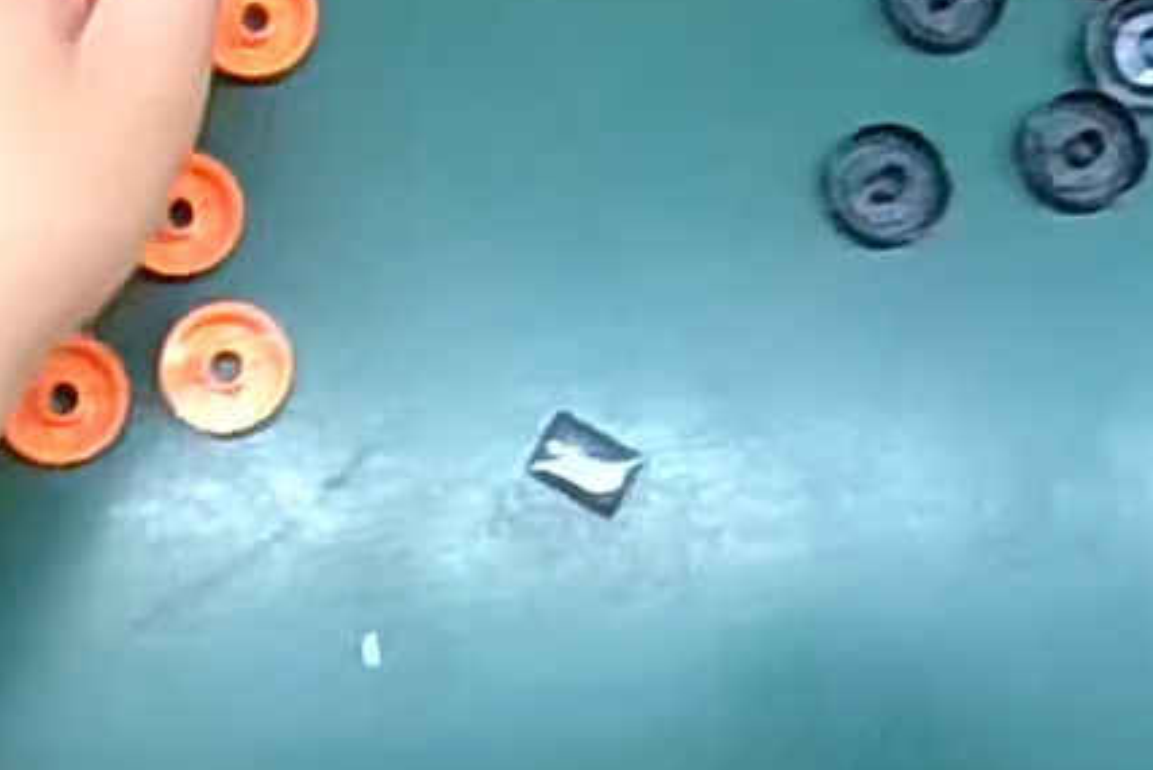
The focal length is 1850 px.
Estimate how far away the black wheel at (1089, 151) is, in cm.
39.0
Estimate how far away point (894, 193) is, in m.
0.39
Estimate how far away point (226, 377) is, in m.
0.38
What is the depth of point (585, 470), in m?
0.38
